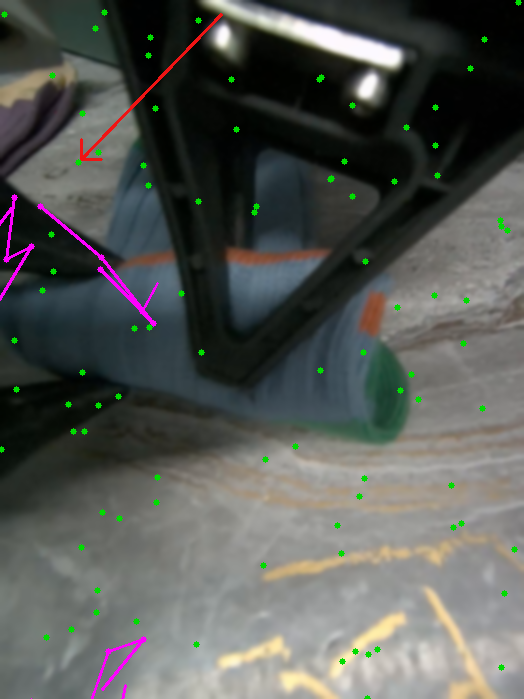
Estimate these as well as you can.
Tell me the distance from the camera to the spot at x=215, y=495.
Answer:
about 8.4 centimeters
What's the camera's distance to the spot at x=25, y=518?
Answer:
about 9.1 centimeters
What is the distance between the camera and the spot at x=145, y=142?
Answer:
about 5.3 centimeters
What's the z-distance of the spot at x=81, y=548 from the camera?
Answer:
about 8.5 centimeters
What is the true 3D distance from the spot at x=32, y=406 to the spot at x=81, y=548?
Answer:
about 4.5 centimeters
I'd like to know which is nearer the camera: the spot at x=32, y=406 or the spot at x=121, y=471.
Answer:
the spot at x=32, y=406
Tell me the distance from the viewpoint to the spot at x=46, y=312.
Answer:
about 7.9 centimeters
